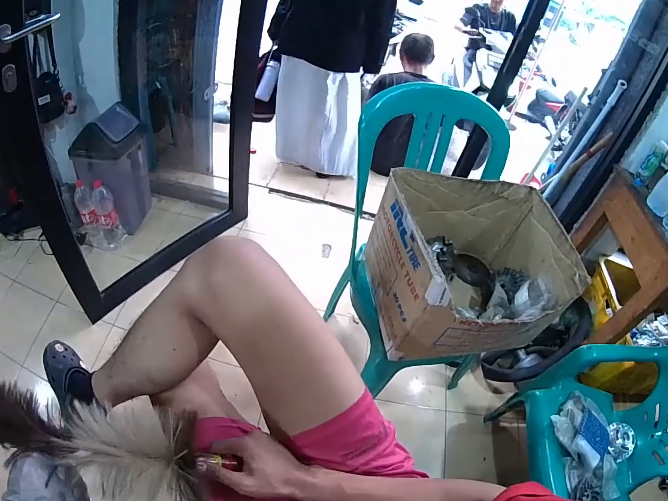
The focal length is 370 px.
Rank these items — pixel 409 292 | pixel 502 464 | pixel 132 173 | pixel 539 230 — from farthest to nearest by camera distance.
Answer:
1. pixel 132 173
2. pixel 502 464
3. pixel 539 230
4. pixel 409 292

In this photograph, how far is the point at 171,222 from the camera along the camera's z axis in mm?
1562

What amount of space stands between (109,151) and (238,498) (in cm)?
123.5

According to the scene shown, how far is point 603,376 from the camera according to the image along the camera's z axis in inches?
48.44

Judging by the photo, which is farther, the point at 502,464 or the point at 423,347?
the point at 502,464

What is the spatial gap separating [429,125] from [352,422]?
67.6 centimetres

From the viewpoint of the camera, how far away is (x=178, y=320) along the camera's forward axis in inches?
18.04

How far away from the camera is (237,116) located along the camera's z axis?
122.9 cm

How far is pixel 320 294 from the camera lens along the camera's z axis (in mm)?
1439

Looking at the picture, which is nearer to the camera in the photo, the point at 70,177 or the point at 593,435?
the point at 593,435

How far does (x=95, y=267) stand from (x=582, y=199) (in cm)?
215.7

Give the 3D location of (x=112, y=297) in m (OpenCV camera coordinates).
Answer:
(-0.824, 0.163, 1.176)

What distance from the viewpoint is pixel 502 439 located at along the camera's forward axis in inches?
43.70

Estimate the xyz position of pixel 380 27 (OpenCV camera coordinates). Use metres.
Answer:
(0.204, -1.115, 1.587)

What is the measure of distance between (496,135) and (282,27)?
134.1 cm

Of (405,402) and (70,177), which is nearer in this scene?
(405,402)

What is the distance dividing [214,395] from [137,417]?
165mm

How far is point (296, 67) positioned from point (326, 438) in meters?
1.672

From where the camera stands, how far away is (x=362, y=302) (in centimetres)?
91.1

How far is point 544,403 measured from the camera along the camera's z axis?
0.836 meters

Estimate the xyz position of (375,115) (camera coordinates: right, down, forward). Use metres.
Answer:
(0.082, -0.282, 0.732)

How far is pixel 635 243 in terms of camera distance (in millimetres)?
931

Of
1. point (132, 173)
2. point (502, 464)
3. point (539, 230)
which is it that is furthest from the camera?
point (132, 173)
